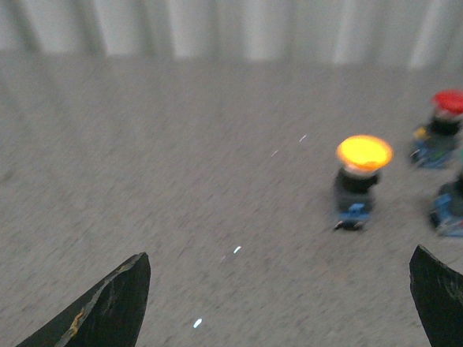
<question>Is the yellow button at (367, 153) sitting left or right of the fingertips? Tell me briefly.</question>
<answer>The answer is right.</answer>
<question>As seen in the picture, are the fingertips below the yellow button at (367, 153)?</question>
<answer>Yes.</answer>
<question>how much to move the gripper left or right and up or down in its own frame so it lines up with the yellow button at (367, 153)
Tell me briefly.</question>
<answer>Move 87 mm to the right and 26 mm down.</answer>
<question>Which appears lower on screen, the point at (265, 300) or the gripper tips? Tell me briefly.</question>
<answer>In the shot, the point at (265, 300) appears lower than the gripper tips.</answer>
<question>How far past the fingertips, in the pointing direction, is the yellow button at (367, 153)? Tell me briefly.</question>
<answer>151 mm in the pointing direction.</answer>
